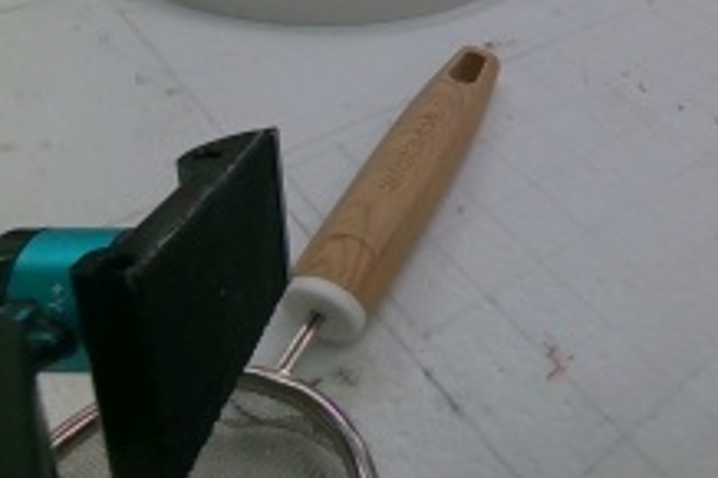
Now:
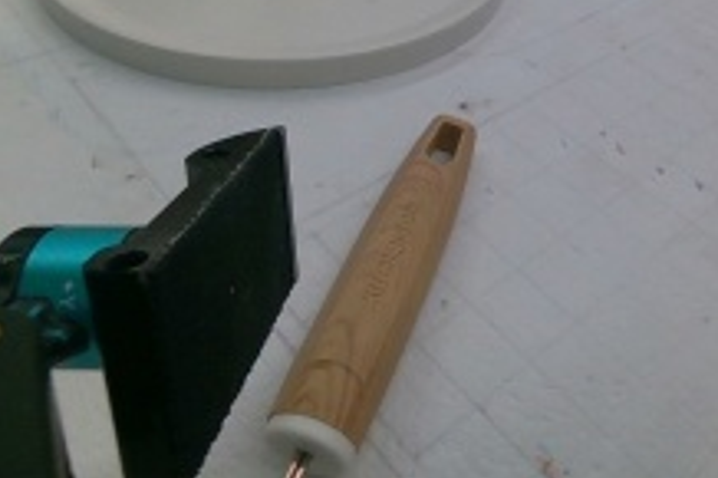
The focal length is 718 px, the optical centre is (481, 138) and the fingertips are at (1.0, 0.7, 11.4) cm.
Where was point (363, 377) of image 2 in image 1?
[376, 252]
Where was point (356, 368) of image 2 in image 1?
[369, 242]
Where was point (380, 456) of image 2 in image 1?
[390, 333]
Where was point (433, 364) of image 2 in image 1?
[446, 259]
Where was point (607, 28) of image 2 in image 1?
out of view
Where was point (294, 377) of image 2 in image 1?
[312, 247]
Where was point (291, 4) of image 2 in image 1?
out of view
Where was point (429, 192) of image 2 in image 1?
[450, 106]
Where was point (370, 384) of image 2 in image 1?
[382, 259]
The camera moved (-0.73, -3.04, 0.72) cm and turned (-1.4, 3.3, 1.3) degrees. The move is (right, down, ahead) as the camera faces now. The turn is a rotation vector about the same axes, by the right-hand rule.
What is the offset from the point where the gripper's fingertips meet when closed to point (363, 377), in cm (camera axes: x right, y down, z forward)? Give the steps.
Same point in image 1: (376, 252)
Lens distortion: small
Corrected for the turn = (376, 252) rotated by (1.4, -3.3, -1.3) degrees = (336, 238)
Parallax in y = 238 - 377 = -139 px
Pixels from centre = 238 - 138 = 100 px
Depth = (focal length * move down - pixels from centre * move ahead) / parallax = (718 * (-3.04) - 100 * 0.72) / (-139) = (-2182.72 - 72) / (-139) = -2254.72 / (-139) = 16.2 cm
Right of the camera = (x - centre x) * depth / focal length = (363 - 481) * 16.2 / 718 = -2.7 cm
Down from the camera = (y - centre y) * depth / focal length = (377 - 138) * 16.2 / 718 = 5.4 cm
Offset = (right, down, depth) - fingertips = (-2.7, 5.4, 16.2) - (1.0, 0.7, 11.4) = (-3.7, 4.7, 4.8) cm
Would the fingertips close on that exact spot? no
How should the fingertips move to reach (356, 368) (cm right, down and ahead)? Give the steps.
Same point in image 1: (369, 242)
Lens distortion: small
Corrected for the turn = (369, 242) rotated by (1.4, -3.3, -1.3) degrees = (329, 228)
Parallax in y = 228 - 368 = -140 px
Pixels from centre = 228 - 138 = 90 px
Depth = (focal length * move down - pixels from centre * move ahead) / parallax = (718 * (-3.04) - 90 * 0.72) / (-140) = (-2182.72 - 64.8) / (-140) = -2247.52 / (-140) = 16.1 cm
Right of the camera = (x - centre x) * depth / focal length = (356 - 481) * 16.1 / 718 = -2.8 cm
Down from the camera = (y - centre y) * depth / focal length = (368 - 138) * 16.1 / 718 = 5.2 cm
Offset = (right, down, depth) - fingertips = (-2.8, 5.2, 16.1) - (1.0, 0.7, 11.4) = (-3.8, 4.5, 4.7) cm
Would the fingertips close on that exact spot? no
